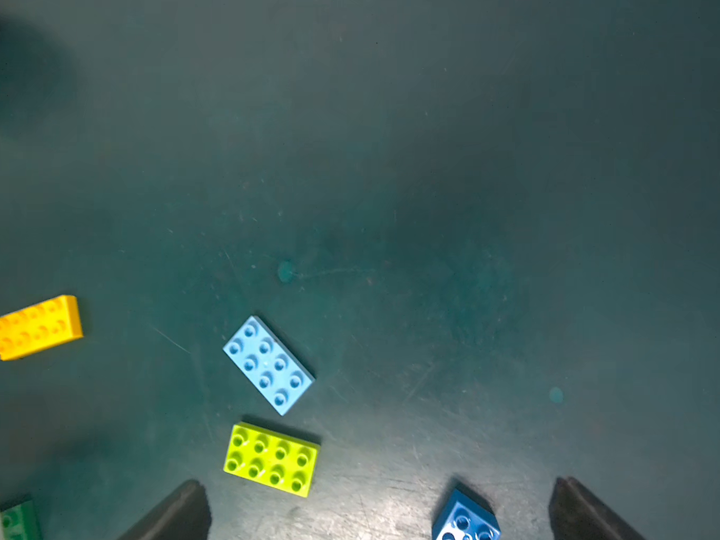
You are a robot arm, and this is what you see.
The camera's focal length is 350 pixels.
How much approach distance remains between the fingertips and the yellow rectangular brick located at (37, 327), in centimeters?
18.7 centimeters along the approach axis.

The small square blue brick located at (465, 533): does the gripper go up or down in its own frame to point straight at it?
In the end effector's frame, the vertical direction toward the small square blue brick located at (465, 533) is down.

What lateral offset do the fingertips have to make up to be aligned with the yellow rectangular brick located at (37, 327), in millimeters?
Around 272 millimeters left.

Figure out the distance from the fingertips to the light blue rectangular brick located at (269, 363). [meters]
About 0.184 meters straight-line.

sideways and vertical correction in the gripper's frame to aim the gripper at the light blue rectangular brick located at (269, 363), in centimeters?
The gripper should go 7.3 centimeters left and 6.7 centimeters down.

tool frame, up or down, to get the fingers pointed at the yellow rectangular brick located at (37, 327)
For pointing at the yellow rectangular brick located at (37, 327), the required vertical shift in the gripper's frame is down.

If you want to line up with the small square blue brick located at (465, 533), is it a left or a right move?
Looks like right.

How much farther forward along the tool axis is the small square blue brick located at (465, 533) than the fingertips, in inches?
Estimated 3.3 inches.

